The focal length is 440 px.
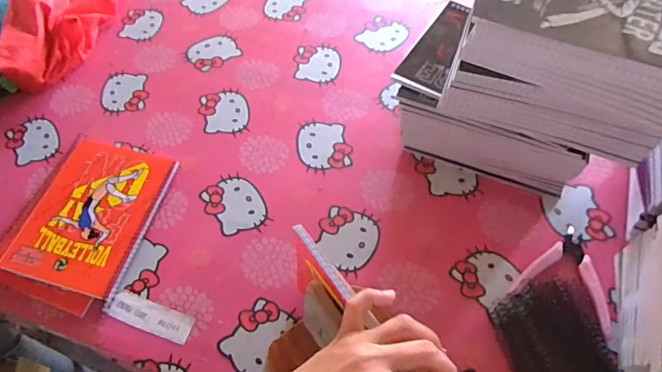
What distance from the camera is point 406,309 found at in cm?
49.4

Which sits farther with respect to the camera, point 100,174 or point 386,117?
point 386,117

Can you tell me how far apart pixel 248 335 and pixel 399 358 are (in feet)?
0.754

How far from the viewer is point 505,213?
1.857 ft

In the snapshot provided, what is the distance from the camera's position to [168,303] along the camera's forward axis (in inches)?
19.24

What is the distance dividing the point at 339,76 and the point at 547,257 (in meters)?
0.375

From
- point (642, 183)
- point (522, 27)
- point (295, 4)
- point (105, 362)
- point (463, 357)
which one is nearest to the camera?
point (522, 27)

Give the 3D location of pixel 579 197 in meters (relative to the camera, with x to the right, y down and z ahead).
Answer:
(0.302, 0.015, 0.581)

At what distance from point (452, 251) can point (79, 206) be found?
0.463 meters

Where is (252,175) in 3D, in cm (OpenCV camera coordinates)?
(-10.6, -1.3, 58.3)

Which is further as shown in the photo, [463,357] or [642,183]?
[642,183]

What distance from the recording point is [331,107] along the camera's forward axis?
64.9 centimetres

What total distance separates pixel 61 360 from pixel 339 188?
2.711 ft

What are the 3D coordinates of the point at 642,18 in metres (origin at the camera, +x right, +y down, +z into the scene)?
(0.258, -0.140, 0.407)

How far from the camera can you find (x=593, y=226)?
0.563 meters

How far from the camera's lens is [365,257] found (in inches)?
20.73

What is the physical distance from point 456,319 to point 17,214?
21.74 inches

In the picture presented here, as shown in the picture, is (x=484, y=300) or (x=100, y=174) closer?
(x=484, y=300)

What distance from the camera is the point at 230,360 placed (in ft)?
1.495

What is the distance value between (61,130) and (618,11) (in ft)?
2.195

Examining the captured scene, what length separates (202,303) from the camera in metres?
0.486

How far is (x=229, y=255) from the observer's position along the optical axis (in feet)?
1.706

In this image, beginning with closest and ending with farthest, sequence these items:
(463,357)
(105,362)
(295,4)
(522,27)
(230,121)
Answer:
(522,27), (463,357), (230,121), (295,4), (105,362)
